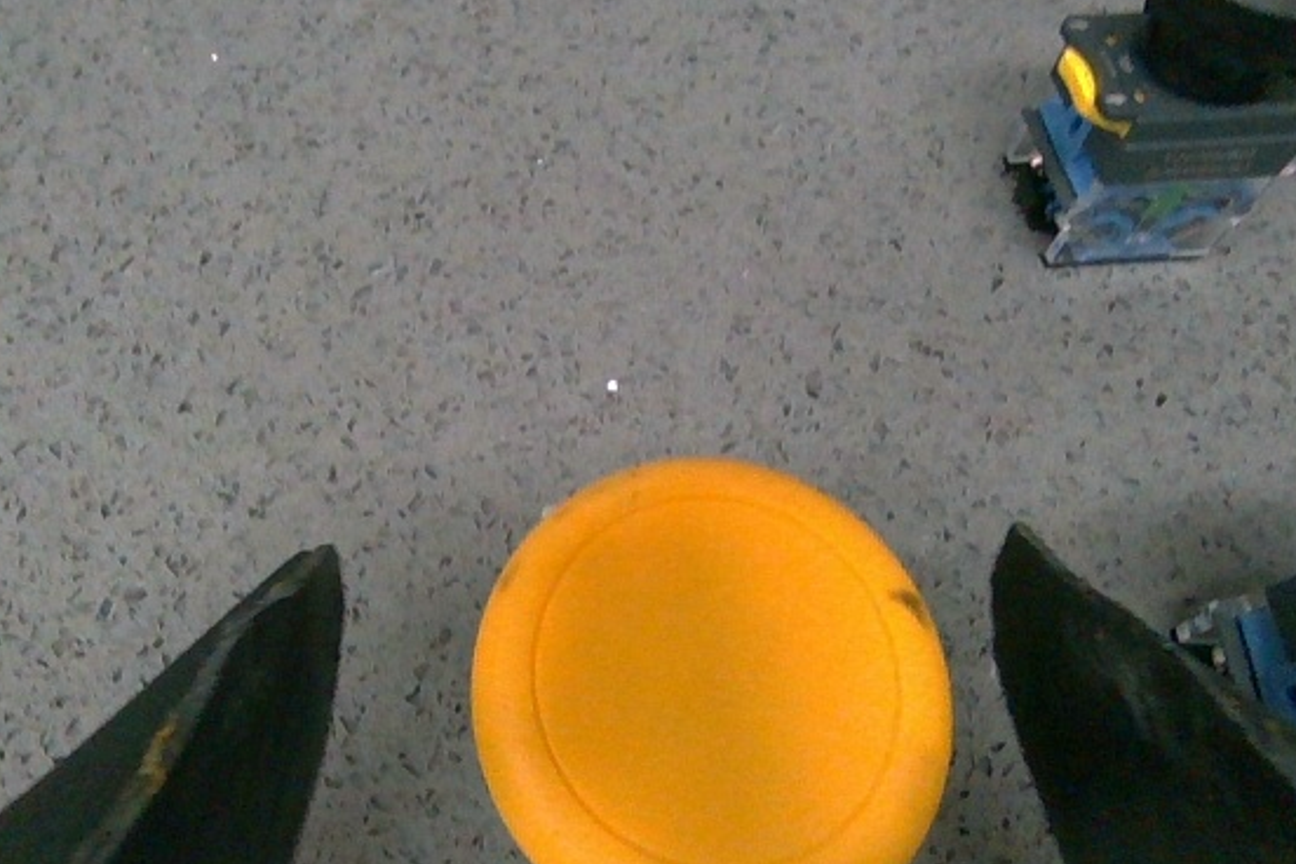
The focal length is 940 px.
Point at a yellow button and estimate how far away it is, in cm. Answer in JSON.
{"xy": [712, 682], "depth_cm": 7.4}
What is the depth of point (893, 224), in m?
0.189
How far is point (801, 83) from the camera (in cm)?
21.0
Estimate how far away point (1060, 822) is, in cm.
8.8
